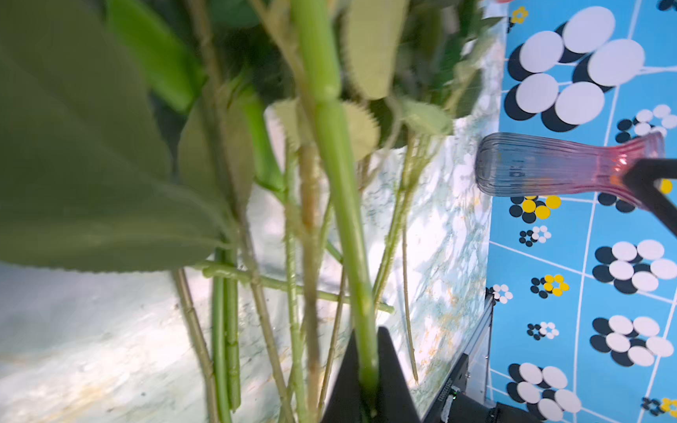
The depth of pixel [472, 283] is 506 mm.
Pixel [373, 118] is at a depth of 120 mm.
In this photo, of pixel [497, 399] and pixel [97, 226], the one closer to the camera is pixel [97, 226].
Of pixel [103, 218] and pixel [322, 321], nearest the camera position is pixel [103, 218].
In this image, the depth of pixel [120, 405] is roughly 120 mm.
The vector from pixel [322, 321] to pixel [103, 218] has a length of 147 mm.
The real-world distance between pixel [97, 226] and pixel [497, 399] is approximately 916 mm.
